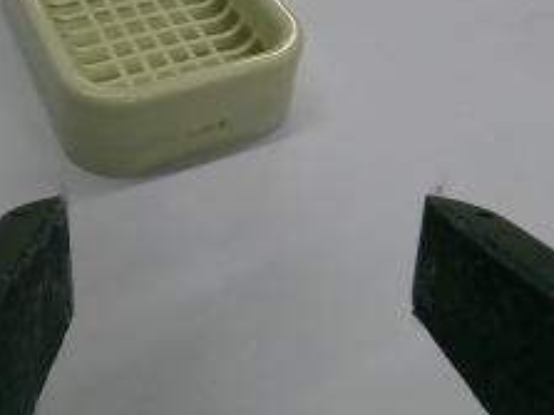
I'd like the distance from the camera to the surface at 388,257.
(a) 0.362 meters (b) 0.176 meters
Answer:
(b)
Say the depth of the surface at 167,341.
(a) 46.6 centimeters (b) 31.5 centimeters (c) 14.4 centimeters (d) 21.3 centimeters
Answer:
(c)
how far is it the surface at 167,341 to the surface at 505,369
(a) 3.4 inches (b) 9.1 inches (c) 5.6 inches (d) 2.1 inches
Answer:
(a)
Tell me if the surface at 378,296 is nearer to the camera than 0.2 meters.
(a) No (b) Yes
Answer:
(b)
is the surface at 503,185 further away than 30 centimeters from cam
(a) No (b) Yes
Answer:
(a)
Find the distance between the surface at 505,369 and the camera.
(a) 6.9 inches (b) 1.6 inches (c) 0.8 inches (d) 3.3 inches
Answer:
(d)
